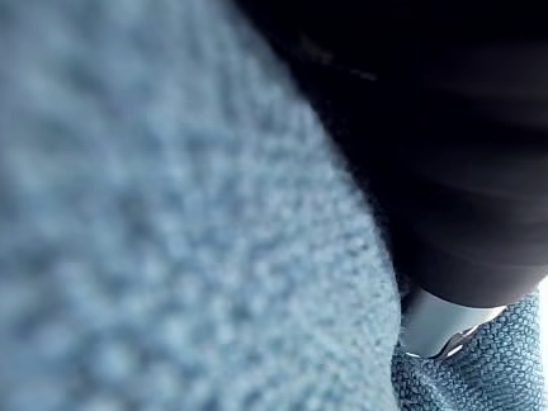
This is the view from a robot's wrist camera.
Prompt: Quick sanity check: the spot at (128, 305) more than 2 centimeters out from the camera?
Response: yes

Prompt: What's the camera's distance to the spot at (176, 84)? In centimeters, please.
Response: 5.0 centimeters

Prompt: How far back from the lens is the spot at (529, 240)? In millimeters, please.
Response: 76 millimeters

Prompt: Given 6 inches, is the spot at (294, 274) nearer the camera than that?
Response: yes

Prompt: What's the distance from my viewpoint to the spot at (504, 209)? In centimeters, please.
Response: 7.4 centimeters

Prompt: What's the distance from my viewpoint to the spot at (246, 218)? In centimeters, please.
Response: 5.7 centimeters

